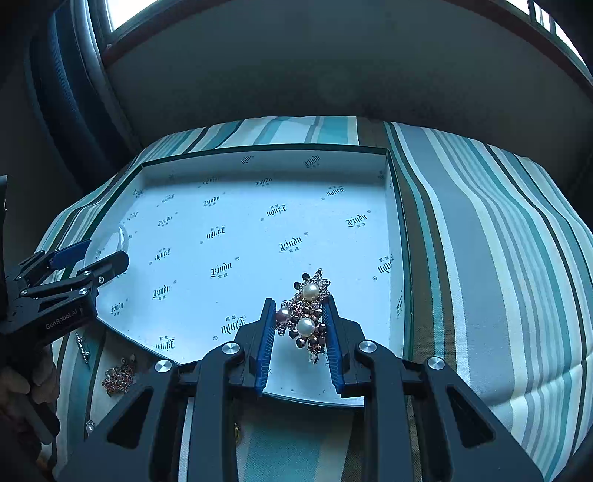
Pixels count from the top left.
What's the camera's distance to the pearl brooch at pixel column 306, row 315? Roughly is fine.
Approx. 12cm

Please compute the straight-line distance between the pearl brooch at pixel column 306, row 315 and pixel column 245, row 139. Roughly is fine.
Approx. 30cm

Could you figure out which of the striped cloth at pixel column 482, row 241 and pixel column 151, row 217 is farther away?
Pixel column 151, row 217

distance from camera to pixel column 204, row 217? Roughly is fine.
Approx. 21cm

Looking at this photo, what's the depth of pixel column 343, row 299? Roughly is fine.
Approx. 15cm

